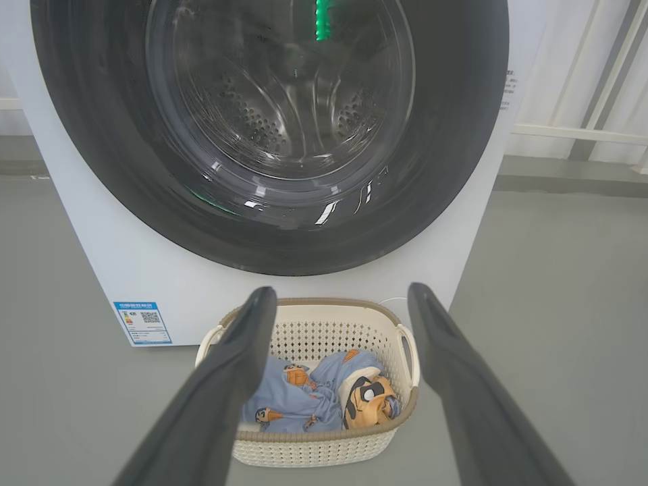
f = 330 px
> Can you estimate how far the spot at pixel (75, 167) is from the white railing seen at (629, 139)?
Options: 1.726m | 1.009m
1.726m
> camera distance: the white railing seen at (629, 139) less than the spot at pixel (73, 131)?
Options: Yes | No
No
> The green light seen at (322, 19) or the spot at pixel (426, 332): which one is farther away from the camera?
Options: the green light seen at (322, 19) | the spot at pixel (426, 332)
the green light seen at (322, 19)
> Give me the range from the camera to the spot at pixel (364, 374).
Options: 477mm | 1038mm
477mm
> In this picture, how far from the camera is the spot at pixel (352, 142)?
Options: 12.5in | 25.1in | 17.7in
17.7in
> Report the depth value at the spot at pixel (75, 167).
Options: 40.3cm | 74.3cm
40.3cm
